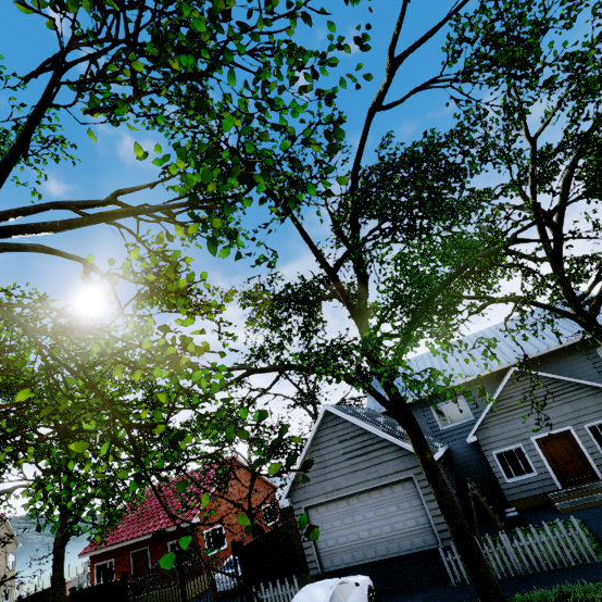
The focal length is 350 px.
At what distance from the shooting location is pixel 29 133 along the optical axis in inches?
127

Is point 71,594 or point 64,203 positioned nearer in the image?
point 64,203

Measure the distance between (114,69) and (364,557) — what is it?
1681 cm

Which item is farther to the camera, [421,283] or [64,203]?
[421,283]

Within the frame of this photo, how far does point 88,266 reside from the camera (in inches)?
419

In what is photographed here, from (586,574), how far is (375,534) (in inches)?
267

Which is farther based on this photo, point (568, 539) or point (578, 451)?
point (578, 451)

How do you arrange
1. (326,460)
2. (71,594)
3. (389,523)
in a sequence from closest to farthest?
(389,523) → (326,460) → (71,594)

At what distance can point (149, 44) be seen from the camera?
3281 millimetres

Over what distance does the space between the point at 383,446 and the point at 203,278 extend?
1286 centimetres

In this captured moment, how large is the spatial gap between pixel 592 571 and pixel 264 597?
10.7 metres

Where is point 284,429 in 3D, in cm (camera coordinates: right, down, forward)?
(-17, 123, 329)

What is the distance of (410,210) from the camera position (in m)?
9.29

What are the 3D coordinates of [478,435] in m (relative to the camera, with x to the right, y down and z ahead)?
(8.80, 6.69, 17.45)

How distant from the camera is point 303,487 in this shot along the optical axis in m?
15.4

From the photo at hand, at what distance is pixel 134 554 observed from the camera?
2247cm

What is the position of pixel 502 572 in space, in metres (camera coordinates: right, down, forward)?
(6.00, 8.10, 10.42)

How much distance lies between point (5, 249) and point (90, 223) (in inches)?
269

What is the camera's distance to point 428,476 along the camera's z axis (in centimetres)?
956

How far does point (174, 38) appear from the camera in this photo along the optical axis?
3.49 metres

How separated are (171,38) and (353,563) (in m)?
17.1

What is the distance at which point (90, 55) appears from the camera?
3.21 meters

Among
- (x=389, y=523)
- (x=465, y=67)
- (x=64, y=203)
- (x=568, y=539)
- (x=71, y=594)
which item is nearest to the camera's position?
(x=64, y=203)
